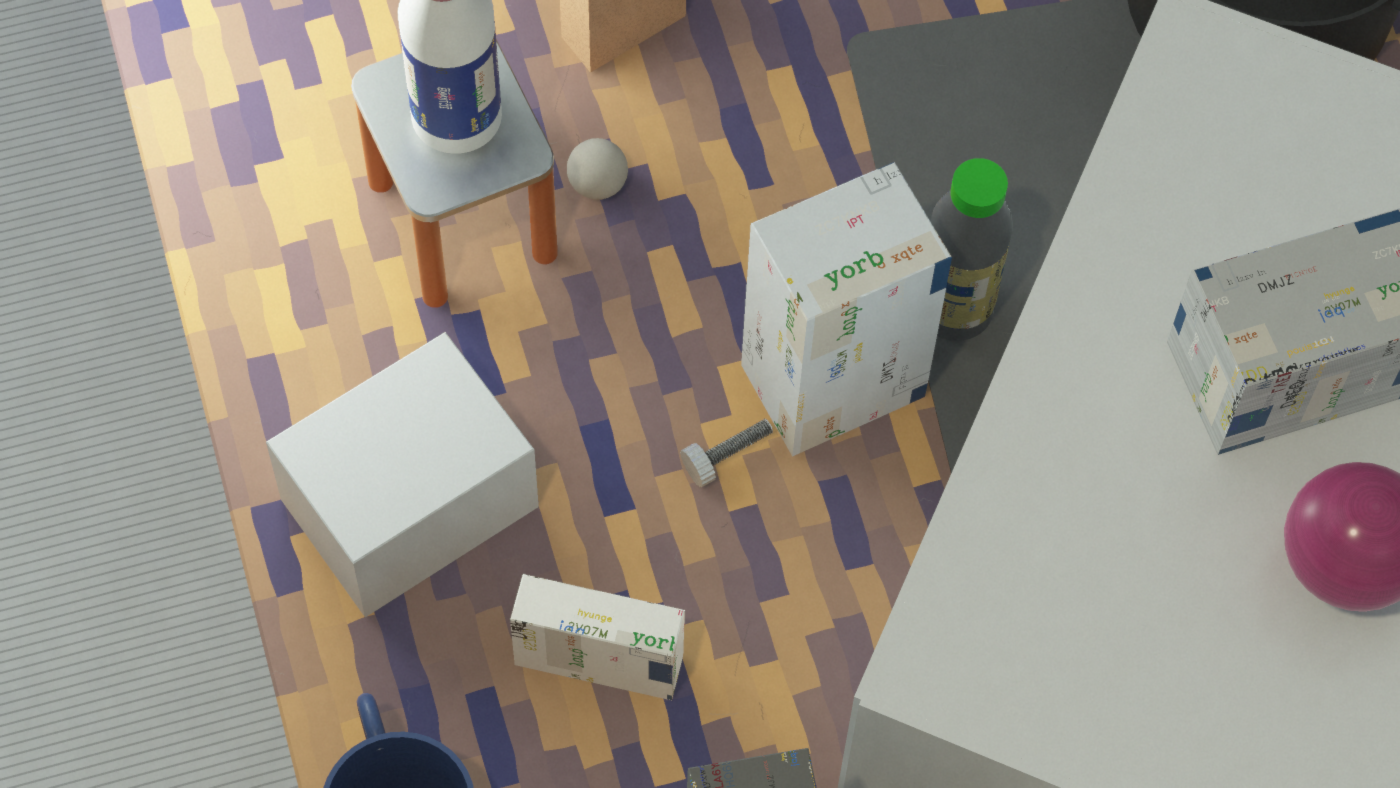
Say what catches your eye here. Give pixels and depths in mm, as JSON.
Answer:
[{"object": "bottle", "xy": [973, 246], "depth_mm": 1691}]

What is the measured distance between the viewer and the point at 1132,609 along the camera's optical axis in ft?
4.68

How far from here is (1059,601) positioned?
1429mm

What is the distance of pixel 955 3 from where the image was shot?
189.2 centimetres

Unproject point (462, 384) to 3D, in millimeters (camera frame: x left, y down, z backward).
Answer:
(130, -5, -1685)

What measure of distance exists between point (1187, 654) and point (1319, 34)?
20.11 inches

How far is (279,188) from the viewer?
1827mm

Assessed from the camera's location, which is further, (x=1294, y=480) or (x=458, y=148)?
(x=458, y=148)

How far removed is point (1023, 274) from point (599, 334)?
25.2cm

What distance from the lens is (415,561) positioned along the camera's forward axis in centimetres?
169.0

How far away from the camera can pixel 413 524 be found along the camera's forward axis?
1.65 metres

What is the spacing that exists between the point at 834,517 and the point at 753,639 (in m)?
0.09

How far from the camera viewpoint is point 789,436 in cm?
174.2

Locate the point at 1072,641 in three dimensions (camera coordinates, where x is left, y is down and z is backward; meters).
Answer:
(-0.172, 0.114, -1.420)

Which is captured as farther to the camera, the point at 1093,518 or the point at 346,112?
the point at 346,112

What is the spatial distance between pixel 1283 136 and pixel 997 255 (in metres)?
0.21

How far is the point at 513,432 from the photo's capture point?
5.489 feet
